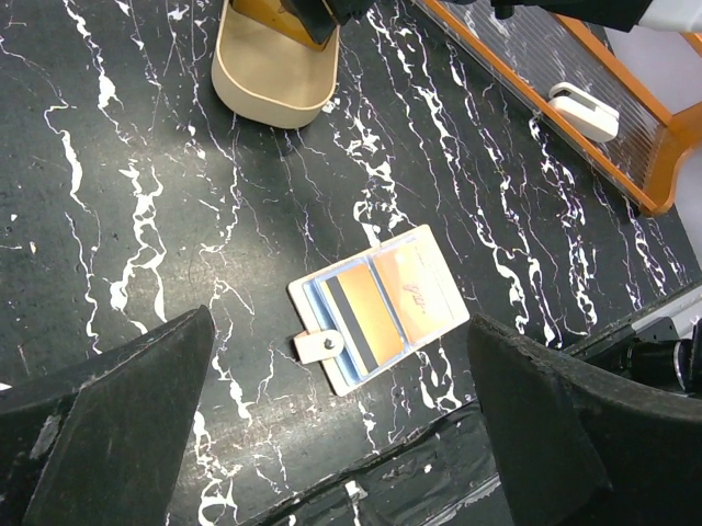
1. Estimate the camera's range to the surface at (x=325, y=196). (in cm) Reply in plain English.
In camera coordinates, the surface at (x=325, y=196) has a depth of 39.4 cm.
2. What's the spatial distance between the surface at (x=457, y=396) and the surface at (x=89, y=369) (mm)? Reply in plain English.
Measured point to point, the surface at (x=457, y=396) and the surface at (x=89, y=369) are 371 mm apart.
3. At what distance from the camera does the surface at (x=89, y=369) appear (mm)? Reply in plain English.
The surface at (x=89, y=369) appears at a camera distance of 91 mm.
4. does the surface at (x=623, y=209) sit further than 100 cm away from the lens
No.
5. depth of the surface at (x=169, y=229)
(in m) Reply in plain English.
The surface at (x=169, y=229) lies at roughly 0.331 m from the camera.
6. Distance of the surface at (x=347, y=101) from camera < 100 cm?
Yes.
